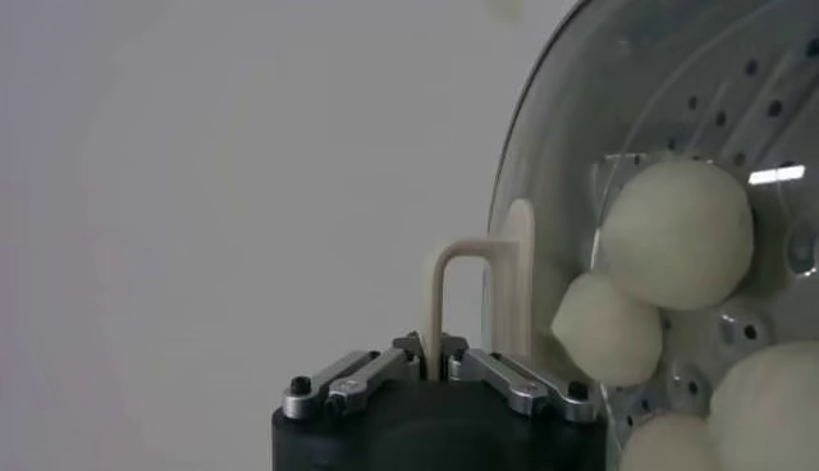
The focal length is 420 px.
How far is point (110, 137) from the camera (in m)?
0.489
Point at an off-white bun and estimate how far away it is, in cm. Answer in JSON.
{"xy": [678, 225], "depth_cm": 19.2}
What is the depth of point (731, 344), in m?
0.215
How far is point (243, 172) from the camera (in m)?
0.503
